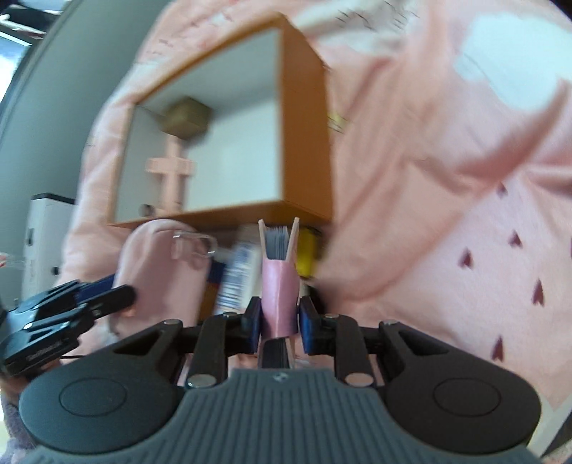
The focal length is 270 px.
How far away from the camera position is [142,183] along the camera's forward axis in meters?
0.398

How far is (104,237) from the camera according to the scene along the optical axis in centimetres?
36.6

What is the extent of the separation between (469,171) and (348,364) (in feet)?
0.665

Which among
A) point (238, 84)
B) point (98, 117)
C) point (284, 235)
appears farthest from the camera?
point (98, 117)

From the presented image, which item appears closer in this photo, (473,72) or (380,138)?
(473,72)

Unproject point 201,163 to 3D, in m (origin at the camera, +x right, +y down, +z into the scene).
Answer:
(-0.135, -0.127, 0.419)

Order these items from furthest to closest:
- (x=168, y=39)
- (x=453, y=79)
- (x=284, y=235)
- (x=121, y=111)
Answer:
1. (x=168, y=39)
2. (x=121, y=111)
3. (x=453, y=79)
4. (x=284, y=235)

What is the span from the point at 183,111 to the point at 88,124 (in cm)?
125.6

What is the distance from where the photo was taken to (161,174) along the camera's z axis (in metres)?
0.428

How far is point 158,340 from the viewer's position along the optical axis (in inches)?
2.97

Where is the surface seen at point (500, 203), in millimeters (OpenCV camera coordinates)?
(169, -28, 156)

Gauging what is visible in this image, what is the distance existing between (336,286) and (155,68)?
1.791 ft

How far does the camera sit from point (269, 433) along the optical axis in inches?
1.57

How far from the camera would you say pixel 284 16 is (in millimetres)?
218

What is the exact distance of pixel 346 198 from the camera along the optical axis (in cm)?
29.2

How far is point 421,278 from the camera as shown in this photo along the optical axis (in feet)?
0.688

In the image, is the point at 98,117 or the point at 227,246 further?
the point at 98,117

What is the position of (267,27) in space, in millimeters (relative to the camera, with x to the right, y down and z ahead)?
(-17, -238, 231)

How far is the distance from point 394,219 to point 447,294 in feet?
0.281

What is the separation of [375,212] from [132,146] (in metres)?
0.386

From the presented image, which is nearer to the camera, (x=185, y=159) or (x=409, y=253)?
(x=409, y=253)

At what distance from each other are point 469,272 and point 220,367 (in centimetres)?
19.7

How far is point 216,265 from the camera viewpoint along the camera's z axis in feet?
1.082
